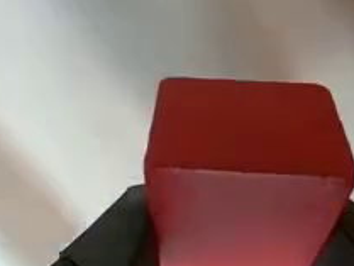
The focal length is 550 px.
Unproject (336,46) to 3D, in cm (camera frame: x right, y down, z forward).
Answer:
(4.0, -2.2, 13.5)

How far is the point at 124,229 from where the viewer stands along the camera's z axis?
84 mm

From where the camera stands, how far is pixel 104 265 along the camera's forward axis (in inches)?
2.83

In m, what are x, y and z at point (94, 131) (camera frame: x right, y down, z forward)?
(-0.024, -0.001, 0.163)

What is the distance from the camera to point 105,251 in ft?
0.25

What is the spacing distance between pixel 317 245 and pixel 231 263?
1.5cm

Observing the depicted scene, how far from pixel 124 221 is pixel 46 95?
81mm

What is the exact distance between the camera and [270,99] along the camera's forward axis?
0.09m

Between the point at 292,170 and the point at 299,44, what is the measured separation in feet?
0.23

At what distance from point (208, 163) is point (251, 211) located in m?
0.01

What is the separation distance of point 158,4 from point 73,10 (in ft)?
0.07

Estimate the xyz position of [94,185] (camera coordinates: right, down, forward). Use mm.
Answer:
(-26, 16, 175)

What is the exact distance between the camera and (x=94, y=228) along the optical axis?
85 millimetres

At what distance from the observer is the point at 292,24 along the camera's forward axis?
134 millimetres

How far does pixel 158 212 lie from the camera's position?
0.278 ft

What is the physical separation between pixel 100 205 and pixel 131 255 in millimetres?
106

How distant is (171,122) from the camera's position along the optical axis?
0.08m

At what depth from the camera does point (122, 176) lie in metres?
0.17
